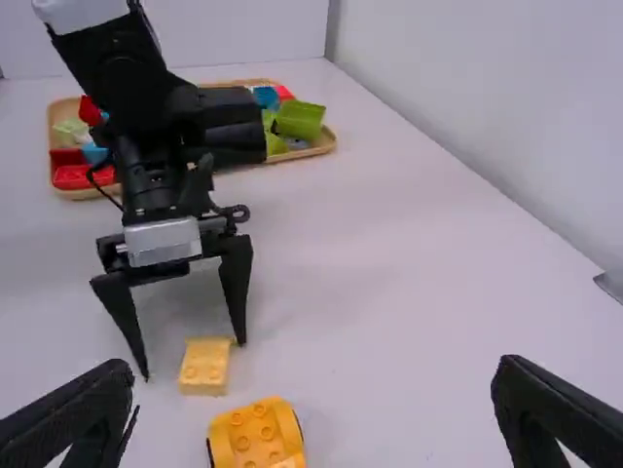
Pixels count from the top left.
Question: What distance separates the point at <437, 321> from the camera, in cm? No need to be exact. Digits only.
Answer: 36

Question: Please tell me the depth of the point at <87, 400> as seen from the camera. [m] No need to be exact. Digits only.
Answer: 0.08

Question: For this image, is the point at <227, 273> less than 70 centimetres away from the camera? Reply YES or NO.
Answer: YES

